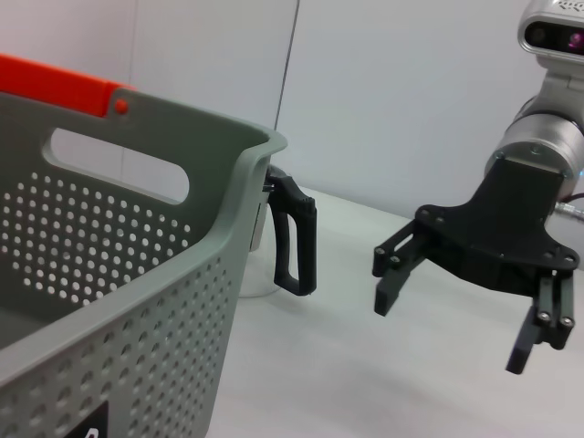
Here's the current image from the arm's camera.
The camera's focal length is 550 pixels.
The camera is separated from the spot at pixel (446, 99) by 85.0 centimeters.
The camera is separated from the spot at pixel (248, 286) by 55.4 centimeters.
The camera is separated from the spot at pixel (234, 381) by 41.4 centimeters.
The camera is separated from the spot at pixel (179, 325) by 24.0 centimeters.
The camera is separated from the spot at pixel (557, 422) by 44.7 centimeters.
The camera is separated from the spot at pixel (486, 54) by 81.6 centimeters.
